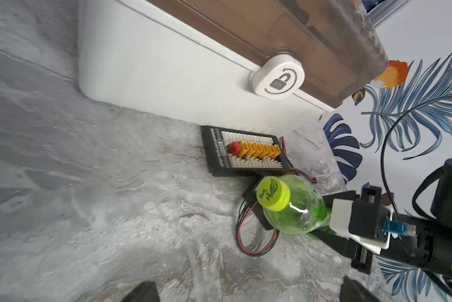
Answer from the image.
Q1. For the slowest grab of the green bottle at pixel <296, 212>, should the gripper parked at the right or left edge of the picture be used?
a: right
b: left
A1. b

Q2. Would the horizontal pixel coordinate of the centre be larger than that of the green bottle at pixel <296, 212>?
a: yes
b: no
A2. b

